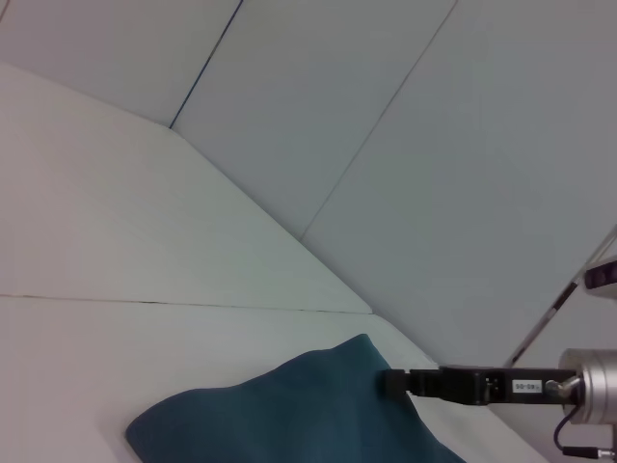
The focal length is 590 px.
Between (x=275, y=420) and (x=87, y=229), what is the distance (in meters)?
0.27

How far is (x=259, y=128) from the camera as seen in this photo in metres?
1.07

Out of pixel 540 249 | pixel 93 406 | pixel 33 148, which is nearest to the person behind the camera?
pixel 93 406

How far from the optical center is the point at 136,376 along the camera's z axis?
404 millimetres

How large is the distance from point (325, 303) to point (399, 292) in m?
0.16

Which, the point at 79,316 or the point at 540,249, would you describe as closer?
the point at 79,316

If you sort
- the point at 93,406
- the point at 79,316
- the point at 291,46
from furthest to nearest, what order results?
the point at 291,46 → the point at 79,316 → the point at 93,406

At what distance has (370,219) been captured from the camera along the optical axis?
0.94 metres

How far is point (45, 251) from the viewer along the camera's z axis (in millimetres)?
481

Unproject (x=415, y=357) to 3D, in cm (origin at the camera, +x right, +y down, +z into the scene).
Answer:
(15.8, 16.9, 81.7)

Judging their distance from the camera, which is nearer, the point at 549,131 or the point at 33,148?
the point at 33,148

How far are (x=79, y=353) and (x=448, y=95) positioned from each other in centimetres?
67.9

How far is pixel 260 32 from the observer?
1.08 m

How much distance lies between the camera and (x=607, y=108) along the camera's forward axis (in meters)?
0.77

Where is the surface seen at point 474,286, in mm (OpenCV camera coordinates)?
(247, 74, 843)

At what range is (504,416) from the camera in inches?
31.74

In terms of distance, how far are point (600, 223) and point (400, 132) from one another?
31.4cm

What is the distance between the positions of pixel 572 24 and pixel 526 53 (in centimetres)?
6.5

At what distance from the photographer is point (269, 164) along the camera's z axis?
1.05m

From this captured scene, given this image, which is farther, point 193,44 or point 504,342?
point 193,44

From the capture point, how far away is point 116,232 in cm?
59.4

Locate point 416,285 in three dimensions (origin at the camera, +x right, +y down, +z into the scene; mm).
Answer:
(173, 76, 887)

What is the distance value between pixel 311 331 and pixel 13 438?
40.2cm
